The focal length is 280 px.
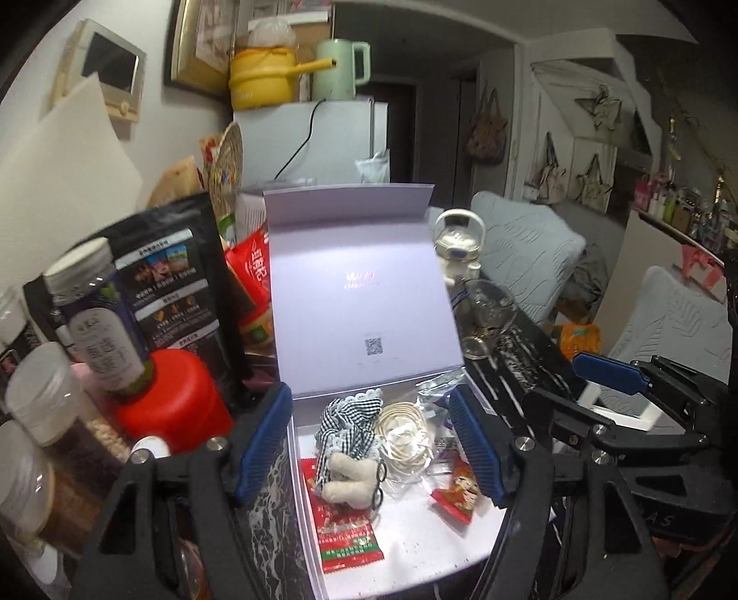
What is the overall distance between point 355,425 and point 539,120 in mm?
2192

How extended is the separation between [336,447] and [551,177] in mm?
2167

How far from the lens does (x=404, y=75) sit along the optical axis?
2.62 metres

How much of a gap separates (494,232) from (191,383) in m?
0.80

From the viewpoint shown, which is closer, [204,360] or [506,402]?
[204,360]

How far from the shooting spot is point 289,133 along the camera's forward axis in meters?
0.75

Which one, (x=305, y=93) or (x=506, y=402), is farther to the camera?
(x=305, y=93)

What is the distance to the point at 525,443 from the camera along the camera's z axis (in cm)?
7.2

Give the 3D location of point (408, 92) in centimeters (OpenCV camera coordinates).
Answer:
(54.3, -288.1, 286.2)

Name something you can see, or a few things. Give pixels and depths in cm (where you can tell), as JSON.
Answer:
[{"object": "lavender gift box", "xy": [366, 300], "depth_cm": 34.3}, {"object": "red snack packet", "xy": [351, 540], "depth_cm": 20.2}, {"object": "clear bag", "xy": [406, 439]}]

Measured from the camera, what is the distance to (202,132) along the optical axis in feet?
2.03

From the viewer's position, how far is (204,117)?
60.6 centimetres

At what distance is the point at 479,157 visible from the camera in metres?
1.88

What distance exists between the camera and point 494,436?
79 millimetres

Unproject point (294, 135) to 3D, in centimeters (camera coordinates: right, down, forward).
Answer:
(-23.1, -55.9, 75.3)

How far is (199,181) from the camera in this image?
0.769 feet

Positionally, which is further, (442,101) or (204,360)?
(442,101)

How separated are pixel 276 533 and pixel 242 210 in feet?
1.61
